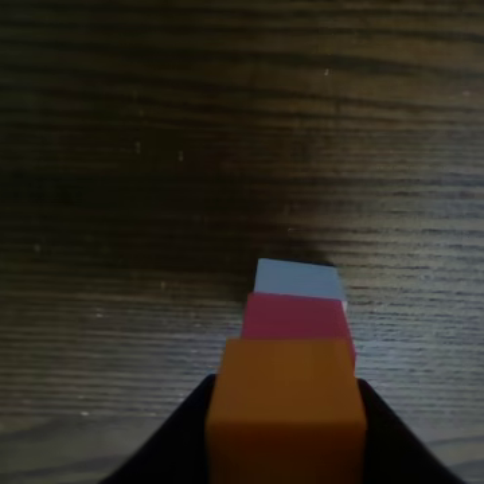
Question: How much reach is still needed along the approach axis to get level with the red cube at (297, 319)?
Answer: About 1.8cm

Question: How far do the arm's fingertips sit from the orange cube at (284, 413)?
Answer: About 2.3cm

